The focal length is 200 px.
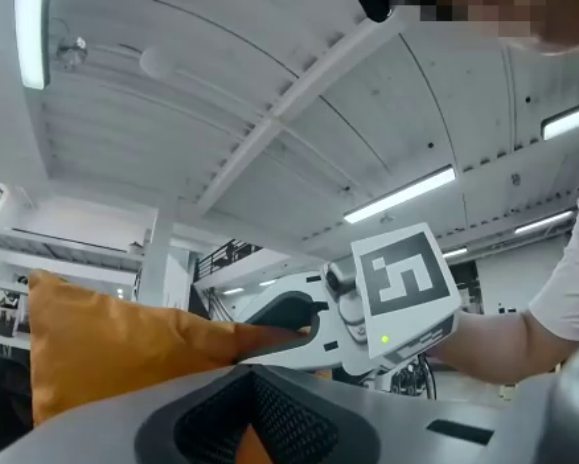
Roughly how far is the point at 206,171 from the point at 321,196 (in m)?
1.435

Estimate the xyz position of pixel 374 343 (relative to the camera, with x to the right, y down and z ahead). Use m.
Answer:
(0.055, 0.066, 0.110)

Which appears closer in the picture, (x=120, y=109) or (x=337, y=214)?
(x=120, y=109)

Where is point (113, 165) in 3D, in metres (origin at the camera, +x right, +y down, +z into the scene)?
(-1.860, -0.820, 1.657)

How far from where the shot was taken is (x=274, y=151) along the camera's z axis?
192.9cm

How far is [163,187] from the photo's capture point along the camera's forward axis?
2.129 m

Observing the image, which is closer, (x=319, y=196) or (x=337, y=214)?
(x=319, y=196)

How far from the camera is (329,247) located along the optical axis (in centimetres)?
419.1

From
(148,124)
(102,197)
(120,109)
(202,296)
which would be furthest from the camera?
(202,296)

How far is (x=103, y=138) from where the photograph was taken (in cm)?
135.1

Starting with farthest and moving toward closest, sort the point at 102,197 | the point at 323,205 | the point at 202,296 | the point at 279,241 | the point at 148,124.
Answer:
the point at 202,296 → the point at 279,241 → the point at 323,205 → the point at 102,197 → the point at 148,124

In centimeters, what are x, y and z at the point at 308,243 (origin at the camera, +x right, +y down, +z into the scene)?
(35.3, 21.4, 370.1)

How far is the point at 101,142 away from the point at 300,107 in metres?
1.841

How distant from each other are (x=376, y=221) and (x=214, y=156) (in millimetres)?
2532

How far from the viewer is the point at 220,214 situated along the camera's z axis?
273.2cm

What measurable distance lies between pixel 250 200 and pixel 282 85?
1.482 m

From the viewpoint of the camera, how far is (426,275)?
0.387 feet

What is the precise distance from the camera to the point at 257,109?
133.9 centimetres

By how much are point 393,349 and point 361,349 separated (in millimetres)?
41

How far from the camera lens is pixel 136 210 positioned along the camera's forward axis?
2057 millimetres

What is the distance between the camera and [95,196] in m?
1.645

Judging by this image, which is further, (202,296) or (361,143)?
(202,296)

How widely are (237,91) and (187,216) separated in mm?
1638
